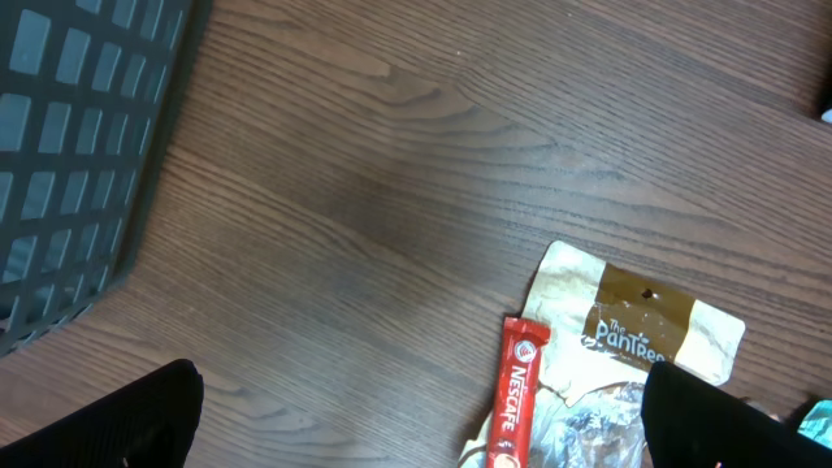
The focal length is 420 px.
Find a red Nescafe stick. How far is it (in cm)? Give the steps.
Location: (527, 333)
Edge pixels: (497, 392), (533, 397)
Size in the image = sqrt((533 - 497)^2 + (397 - 392)^2) = 36 px
Real size: about 2.6 cm
Depth = focal length * real size / size in the image = 420 * 2.6 / 36 = 30.3 cm
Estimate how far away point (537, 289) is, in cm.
31.8
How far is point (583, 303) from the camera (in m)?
0.309
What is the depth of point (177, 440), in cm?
8.2
